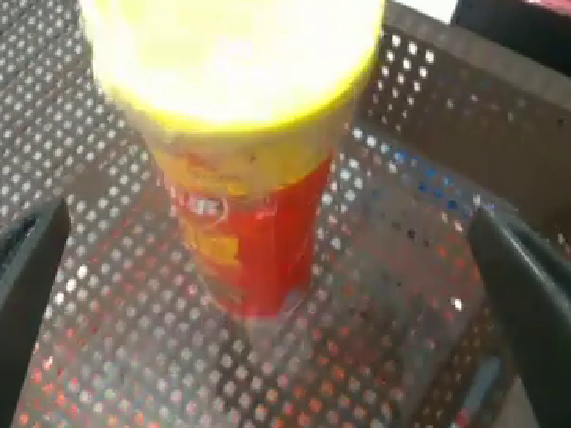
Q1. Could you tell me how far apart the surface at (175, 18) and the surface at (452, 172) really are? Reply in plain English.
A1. Taking depth into account, the surface at (175, 18) and the surface at (452, 172) are 25.4 cm apart.

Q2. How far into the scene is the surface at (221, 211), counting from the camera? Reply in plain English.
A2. Judging by eye, the surface at (221, 211) is 15.0 cm from the camera.

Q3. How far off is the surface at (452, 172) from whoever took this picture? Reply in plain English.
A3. Seen from the camera, the surface at (452, 172) lies at a depth of 33.4 cm.

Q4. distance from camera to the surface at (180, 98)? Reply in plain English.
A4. The z-distance from the camera to the surface at (180, 98) is 11.0 cm.

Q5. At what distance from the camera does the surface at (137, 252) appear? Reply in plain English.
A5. The camera sees the surface at (137, 252) at a depth of 31.1 cm.

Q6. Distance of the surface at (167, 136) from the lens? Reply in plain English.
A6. The image puts the surface at (167, 136) at a depth of 11.6 cm.

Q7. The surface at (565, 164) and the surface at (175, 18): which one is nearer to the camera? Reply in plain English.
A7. For the surface at (565, 164) versus the surface at (175, 18), closer to the camera is the surface at (175, 18).

